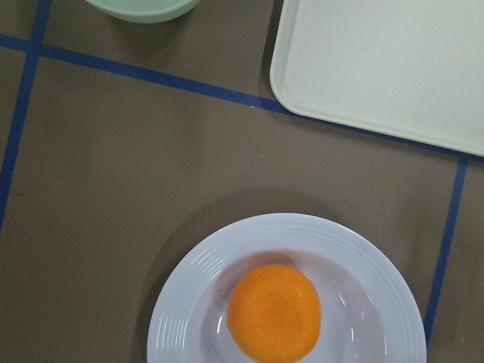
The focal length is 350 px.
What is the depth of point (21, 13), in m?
0.296
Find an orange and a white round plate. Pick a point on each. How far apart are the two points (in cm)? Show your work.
Orange: pixel (274, 308), depth ≈ 27.6 cm
White round plate: pixel (372, 321), depth ≈ 32.0 cm
Offset across the image ≈ 9.7 cm
Depth offset = 32.0 − 27.6 = 4.4 cm
Straight-line distance = √(offset across the image² + depth offset²) = √(9.7² + 4.4²) = 10.7 cm
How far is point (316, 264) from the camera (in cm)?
30.1
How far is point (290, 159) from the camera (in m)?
0.321
